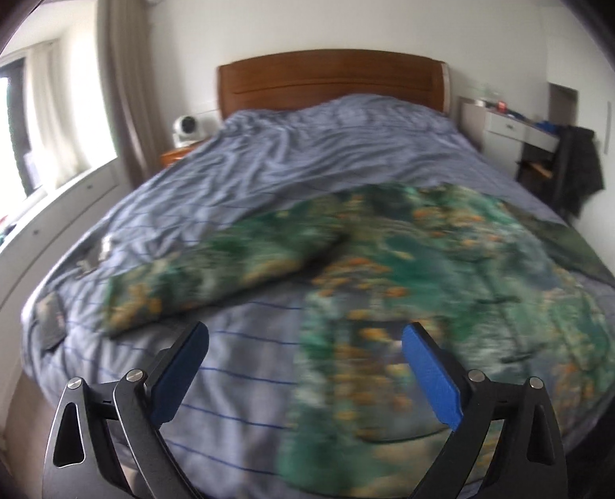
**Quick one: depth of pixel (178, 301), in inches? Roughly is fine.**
~11 inches.

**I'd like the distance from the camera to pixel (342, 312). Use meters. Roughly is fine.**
~0.28 meters.

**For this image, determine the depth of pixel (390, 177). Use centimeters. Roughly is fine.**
~64 centimeters.

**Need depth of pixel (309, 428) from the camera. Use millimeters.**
~165 millimeters.

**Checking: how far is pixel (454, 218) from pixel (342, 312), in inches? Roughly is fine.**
~13 inches.

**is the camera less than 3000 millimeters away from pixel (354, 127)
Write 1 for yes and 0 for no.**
1

